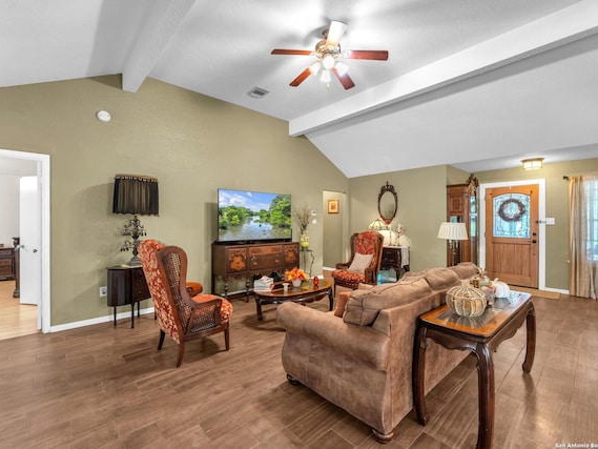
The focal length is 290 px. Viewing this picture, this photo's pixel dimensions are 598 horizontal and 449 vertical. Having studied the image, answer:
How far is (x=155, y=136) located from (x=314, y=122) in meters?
2.61

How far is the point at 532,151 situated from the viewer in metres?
4.54

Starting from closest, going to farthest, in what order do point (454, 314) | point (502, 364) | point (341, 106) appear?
point (454, 314), point (502, 364), point (341, 106)

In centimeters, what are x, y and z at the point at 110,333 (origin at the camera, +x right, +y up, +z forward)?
(-221, -128, 348)

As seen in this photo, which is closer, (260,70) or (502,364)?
(502,364)

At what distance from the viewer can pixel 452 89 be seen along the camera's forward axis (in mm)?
3971

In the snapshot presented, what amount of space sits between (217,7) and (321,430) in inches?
137

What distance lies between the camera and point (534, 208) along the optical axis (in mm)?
5462

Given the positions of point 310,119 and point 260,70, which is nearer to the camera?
point 260,70

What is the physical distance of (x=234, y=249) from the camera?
14.9 feet

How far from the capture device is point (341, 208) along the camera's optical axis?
24.5ft

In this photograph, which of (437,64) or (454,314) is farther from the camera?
(437,64)

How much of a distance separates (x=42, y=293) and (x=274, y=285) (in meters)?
2.71

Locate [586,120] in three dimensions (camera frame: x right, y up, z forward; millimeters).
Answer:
(3841, 1387, 3709)

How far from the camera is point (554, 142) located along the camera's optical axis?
13.8 ft

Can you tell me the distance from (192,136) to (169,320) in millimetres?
3003

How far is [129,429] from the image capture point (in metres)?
1.87

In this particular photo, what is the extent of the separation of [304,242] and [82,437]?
4.29 metres

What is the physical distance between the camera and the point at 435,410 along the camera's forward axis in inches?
77.5

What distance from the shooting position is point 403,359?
68.8 inches

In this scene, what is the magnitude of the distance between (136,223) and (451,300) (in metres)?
3.85

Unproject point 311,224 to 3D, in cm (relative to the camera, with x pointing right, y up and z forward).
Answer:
(28, 0, 628)

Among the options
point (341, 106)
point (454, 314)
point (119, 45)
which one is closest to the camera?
point (454, 314)
